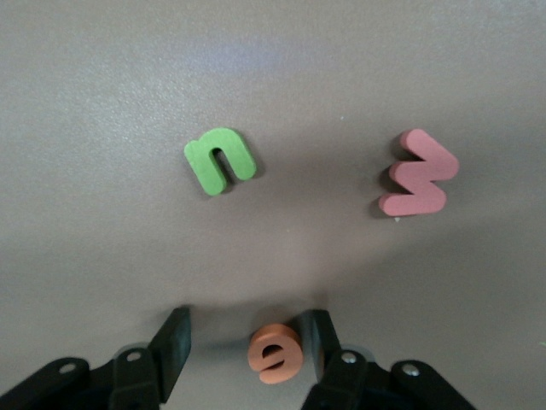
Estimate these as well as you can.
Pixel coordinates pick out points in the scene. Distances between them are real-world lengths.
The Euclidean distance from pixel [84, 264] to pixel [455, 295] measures 0.172 metres.
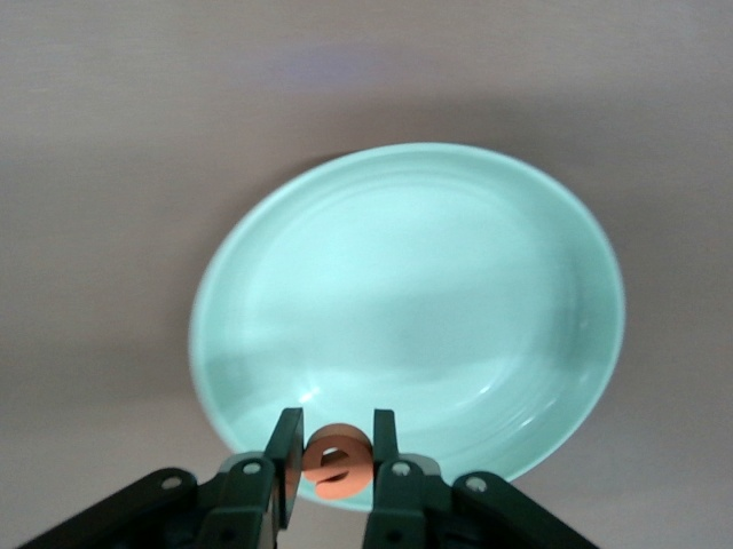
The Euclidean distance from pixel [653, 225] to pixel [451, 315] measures 0.108 metres.
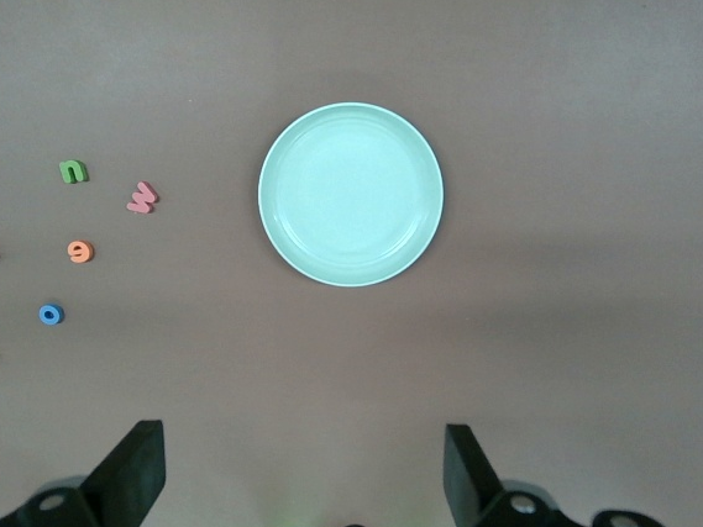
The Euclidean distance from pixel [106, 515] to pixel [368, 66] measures 0.479 metres.
